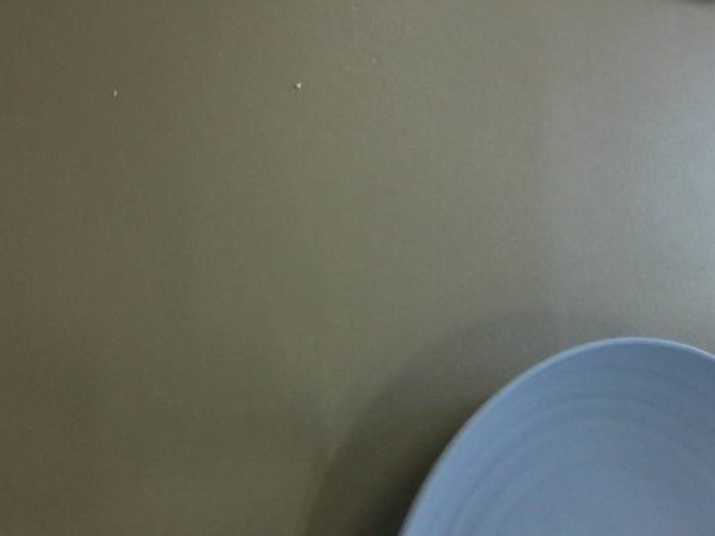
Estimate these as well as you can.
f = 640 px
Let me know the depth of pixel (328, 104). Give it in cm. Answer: The depth is 24.8 centimetres.
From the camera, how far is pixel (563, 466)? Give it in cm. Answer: Approximately 24.5 centimetres.
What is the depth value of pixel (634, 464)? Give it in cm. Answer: That's 25.8 centimetres.
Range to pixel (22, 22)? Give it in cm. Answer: The camera is 21.3 centimetres from pixel (22, 22).
